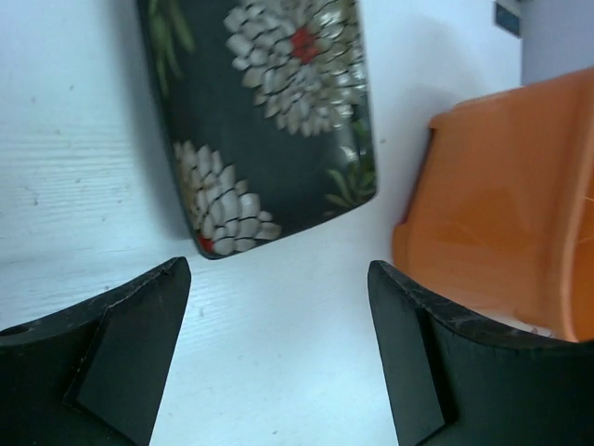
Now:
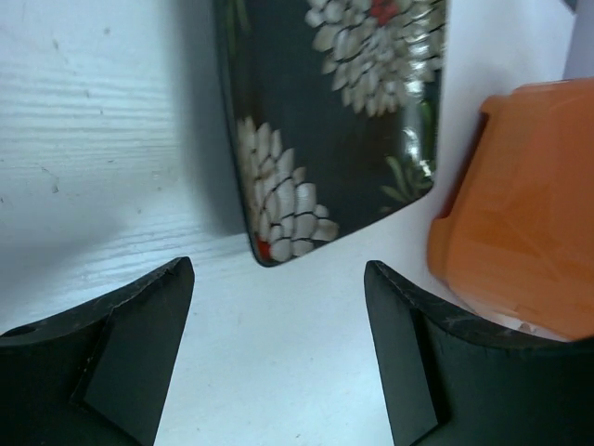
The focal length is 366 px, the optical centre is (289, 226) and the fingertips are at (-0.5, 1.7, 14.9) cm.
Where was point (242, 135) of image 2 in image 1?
[181, 154]
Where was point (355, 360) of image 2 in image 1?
[327, 359]
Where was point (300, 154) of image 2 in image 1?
[240, 169]
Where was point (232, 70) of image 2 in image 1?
[166, 106]
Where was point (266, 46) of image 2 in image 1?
[199, 87]
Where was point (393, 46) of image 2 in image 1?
[320, 79]
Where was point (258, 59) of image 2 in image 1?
[192, 97]
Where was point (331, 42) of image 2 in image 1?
[259, 80]
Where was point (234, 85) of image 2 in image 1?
[169, 117]
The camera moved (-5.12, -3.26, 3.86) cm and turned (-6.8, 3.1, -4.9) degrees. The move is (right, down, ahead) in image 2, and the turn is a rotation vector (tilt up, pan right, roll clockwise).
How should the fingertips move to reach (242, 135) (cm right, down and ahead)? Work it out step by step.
Same point in image 1: (181, 154)
Lens distortion: small
Without the rotation = (181, 154) rotated by (6.8, -3.1, 4.9) degrees = (164, 95)
Shift in x = 164 - 242 = -78 px
Pixels from centre = 164 - 289 = -125 px
Depth = (focal length * move right - pixels from centre * move ahead) / shift = (366 * (-5.12) - (-125) * 3.86) / (-78) = (-1873.92 - (-482.5)) / (-78) = -1391.42 / (-78) = 17.8 cm
Right of the camera = (x - centre x) * depth / focal length = (242 - 289) * 17.8 / 366 = -2.3 cm
Down from the camera = (y - centre y) * depth / focal length = (135 - 226) * 17.8 / 366 = -4.4 cm
Offset = (right, down, depth) - fingertips = (-2.3, -4.4, 17.8) - (-0.5, 1.7, 14.9) = (-1.8, -6.1, 2.9) cm
Would the fingertips close on that exact spot? no
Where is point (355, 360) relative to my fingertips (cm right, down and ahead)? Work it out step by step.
Same point in image 1: (327, 359)
Lens distortion: small
Without the rotation = (327, 359) rotated by (6.8, -3.1, 4.9) degrees = (297, 313)
Shift in x = 297 - 355 = -58 px
Pixels from centre = 297 - 289 = 8 px
Depth = (focal length * move right - pixels from centre * move ahead) / shift = (366 * (-5.12) - 8 * 3.86) / (-58) = (-1873.92 - 30.88) / (-58) = -1904.8 / (-58) = 32.8 cm
Right of the camera = (x - centre x) * depth / focal length = (355 - 289) * 32.8 / 366 = 5.9 cm
Down from the camera = (y - centre y) * depth / focal length = (360 - 226) * 32.8 / 366 = 12.0 cm
Offset = (right, down, depth) - fingertips = (5.9, 12.0, 32.8) - (-0.5, 1.7, 14.9) = (6.4, 10.3, 17.9) cm
Would the fingertips close on that exact spot? no
